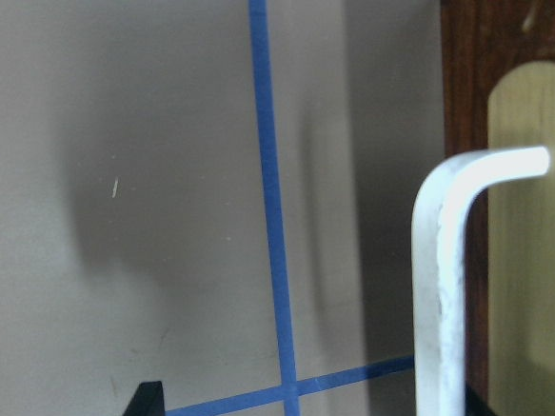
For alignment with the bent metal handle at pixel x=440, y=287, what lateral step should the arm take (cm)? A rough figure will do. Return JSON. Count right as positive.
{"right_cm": 4}
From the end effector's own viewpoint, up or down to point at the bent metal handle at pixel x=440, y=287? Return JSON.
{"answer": "up"}
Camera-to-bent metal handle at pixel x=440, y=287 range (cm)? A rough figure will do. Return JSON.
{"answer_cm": 13}
